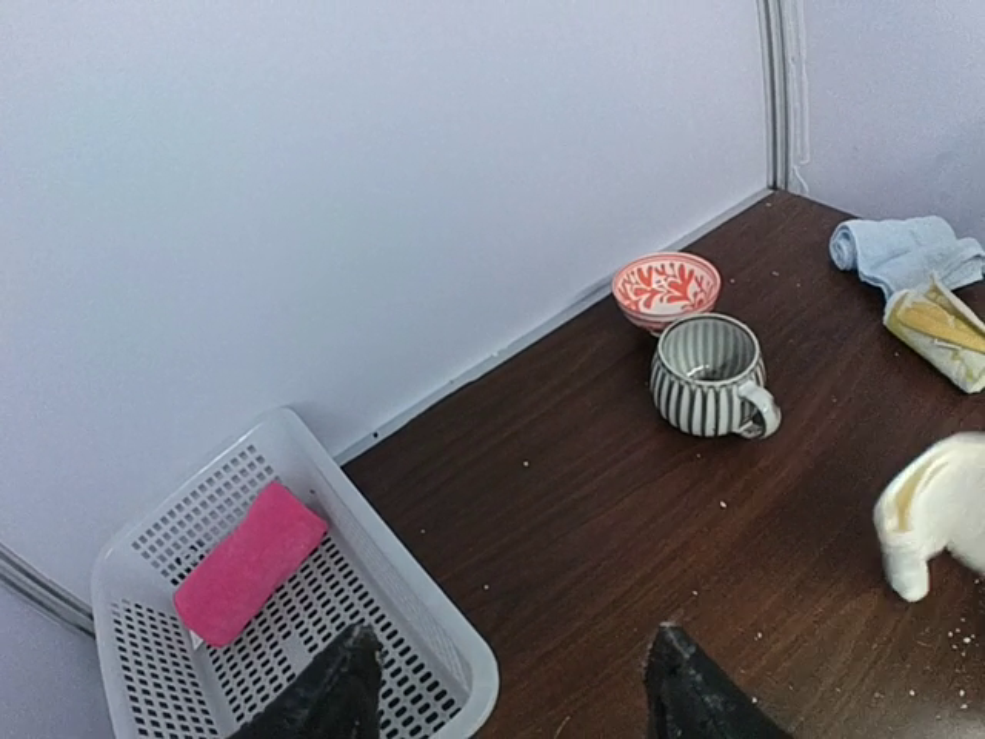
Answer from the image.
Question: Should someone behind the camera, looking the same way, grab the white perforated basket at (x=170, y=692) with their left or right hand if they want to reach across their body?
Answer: right

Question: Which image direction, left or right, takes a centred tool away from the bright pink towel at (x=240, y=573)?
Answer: right

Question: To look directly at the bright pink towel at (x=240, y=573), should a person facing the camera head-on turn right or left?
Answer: right

